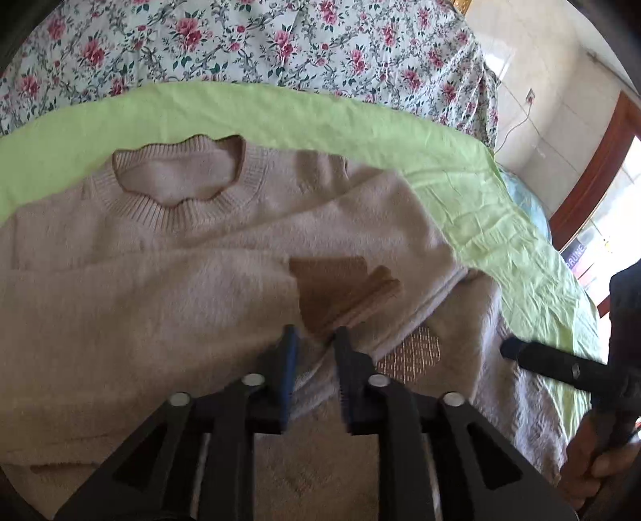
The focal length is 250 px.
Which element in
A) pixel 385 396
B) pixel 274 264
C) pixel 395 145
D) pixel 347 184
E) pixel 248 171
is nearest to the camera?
pixel 385 396

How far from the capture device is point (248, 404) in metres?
0.064

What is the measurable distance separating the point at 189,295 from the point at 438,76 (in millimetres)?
606

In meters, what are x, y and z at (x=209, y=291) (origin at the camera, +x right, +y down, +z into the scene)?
(-0.061, 0.011, 0.133)

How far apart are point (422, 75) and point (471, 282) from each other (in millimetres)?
455

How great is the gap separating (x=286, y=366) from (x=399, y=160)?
0.325 metres

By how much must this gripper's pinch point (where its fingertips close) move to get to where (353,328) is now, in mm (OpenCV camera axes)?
(23, 0, 17)

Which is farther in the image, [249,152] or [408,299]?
[249,152]

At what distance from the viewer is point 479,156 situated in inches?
19.46

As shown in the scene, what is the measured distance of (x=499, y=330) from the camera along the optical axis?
174 millimetres

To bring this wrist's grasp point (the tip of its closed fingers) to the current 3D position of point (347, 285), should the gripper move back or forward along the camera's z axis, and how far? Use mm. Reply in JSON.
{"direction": "forward", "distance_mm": 28}

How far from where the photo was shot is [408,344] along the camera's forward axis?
157 millimetres

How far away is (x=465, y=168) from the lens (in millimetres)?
410

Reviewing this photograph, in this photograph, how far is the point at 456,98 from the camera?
42.6 centimetres

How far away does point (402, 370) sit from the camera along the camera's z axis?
0.145 metres

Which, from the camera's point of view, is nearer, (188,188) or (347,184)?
(188,188)

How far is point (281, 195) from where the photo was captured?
21.2cm

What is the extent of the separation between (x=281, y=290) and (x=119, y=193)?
157 millimetres

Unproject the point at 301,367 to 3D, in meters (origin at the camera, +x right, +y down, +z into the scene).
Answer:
(-0.008, 0.049, 0.121)

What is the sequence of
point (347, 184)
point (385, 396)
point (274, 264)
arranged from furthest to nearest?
1. point (347, 184)
2. point (274, 264)
3. point (385, 396)

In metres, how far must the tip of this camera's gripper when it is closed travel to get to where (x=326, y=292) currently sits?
0.033

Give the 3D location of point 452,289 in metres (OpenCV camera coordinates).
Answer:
(0.114, 0.015, 0.187)

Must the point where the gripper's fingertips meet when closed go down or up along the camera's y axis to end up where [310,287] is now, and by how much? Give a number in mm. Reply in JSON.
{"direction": "up", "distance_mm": 25}

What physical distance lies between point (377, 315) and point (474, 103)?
0.692 m

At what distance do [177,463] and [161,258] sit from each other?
0.127 m

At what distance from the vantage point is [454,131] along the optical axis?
0.468 meters

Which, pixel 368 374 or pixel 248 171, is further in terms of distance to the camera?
pixel 248 171
